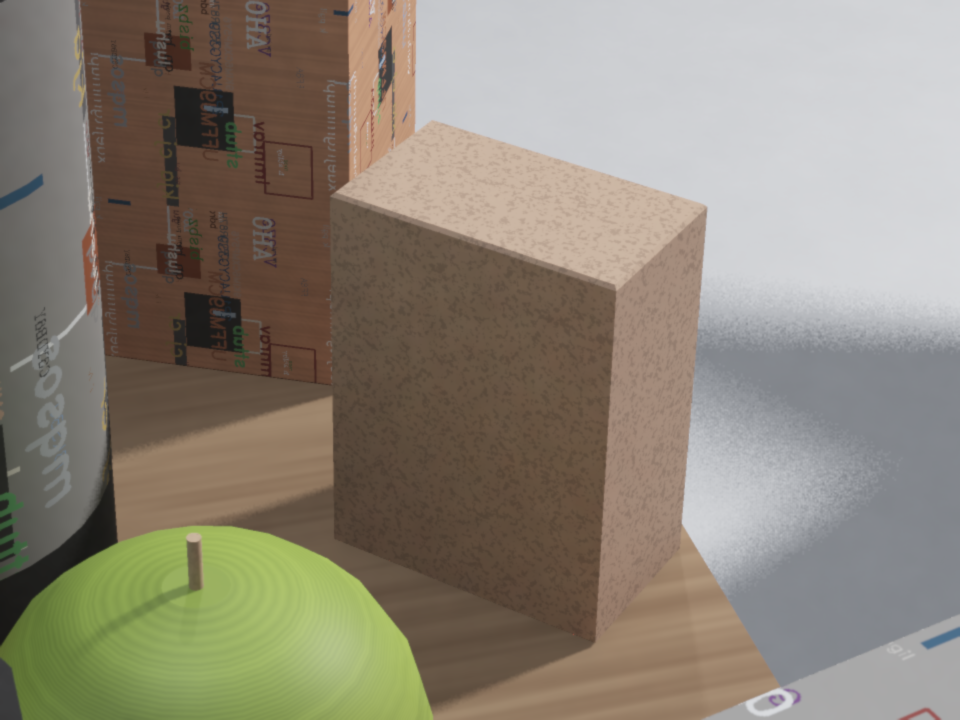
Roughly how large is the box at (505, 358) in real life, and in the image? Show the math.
Physical size ≈ 9.5 cm
Edge pixels: (486, 599), (523, 148)
Size in the image = sqrt((523 - 486)^2 + (599 - 148)^2) = 453 px
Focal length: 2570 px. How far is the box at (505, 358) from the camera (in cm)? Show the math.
Depth = focal length * physical size / size in the image = 2570 * 9.5 / 453 = 53.9 cm
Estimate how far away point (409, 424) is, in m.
0.529
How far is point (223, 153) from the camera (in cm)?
57.8
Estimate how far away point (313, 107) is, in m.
0.567
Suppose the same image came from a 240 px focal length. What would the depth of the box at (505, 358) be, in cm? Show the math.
Depth = focal length * physical size / size in the image = 240 * 9.5 / 453 = 5.0 cm
